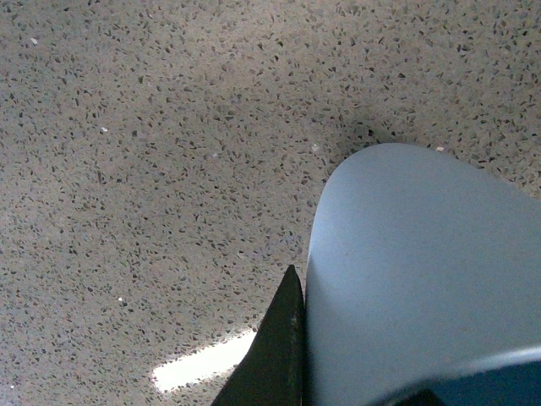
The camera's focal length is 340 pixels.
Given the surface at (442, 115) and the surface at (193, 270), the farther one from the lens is the surface at (193, 270).
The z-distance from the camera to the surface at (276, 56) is 5.9 inches.
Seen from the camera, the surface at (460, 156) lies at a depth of 5.9 inches.
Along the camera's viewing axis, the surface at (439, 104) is 5.8 inches out.
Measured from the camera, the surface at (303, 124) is 6.1 inches away.
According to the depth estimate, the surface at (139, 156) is 6.6 inches from the camera.
